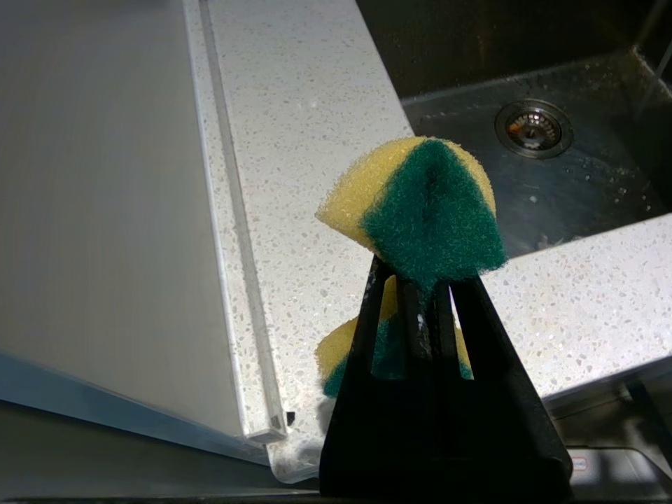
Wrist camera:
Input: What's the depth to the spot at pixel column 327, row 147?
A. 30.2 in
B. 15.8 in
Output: B
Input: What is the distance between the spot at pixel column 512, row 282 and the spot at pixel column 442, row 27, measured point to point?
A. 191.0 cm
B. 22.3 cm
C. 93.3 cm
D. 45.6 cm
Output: D
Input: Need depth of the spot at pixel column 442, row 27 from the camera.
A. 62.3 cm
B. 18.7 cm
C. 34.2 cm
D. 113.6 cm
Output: A
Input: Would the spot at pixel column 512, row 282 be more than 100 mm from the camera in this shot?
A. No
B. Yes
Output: B
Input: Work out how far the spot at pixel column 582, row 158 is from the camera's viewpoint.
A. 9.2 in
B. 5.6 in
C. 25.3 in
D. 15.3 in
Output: C
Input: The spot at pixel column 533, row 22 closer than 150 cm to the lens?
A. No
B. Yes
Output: B
